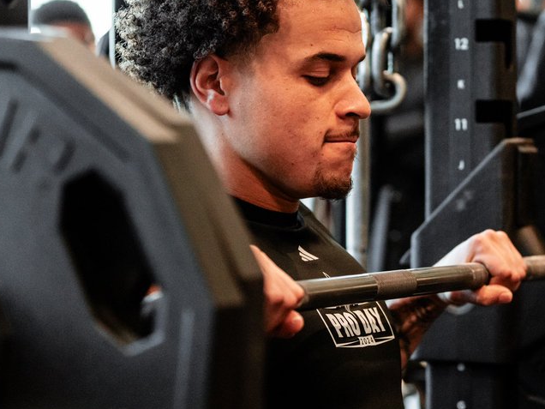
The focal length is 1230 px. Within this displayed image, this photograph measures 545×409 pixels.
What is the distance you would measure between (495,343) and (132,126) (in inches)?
44.3

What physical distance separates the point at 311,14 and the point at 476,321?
0.63 metres

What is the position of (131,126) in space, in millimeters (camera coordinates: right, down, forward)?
(-73, -40, 643)

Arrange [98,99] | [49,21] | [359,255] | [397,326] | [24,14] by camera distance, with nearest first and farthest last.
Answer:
[98,99] < [24,14] < [397,326] < [359,255] < [49,21]

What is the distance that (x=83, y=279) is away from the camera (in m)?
0.70

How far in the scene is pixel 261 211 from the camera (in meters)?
1.26

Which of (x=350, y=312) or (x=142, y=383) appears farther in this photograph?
(x=350, y=312)

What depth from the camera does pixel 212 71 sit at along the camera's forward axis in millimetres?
1252

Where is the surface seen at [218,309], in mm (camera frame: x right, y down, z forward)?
(-27, 53, 633)

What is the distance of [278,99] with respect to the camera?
1209 millimetres

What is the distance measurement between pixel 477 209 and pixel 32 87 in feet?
3.47

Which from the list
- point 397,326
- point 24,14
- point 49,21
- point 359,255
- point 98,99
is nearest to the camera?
point 98,99

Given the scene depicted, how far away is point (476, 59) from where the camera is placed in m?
1.68

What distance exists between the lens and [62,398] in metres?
0.71

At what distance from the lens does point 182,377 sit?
0.65 m

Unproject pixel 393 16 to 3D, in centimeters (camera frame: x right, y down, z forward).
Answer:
(16, -25, 165)

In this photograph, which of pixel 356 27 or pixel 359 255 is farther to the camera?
pixel 359 255

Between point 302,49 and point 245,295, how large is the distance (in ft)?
1.95

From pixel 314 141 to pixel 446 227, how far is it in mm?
512

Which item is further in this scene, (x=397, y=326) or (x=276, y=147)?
(x=397, y=326)

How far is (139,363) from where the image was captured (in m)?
0.67

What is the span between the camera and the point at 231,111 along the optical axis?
1.24 meters

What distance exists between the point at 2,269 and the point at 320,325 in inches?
21.2
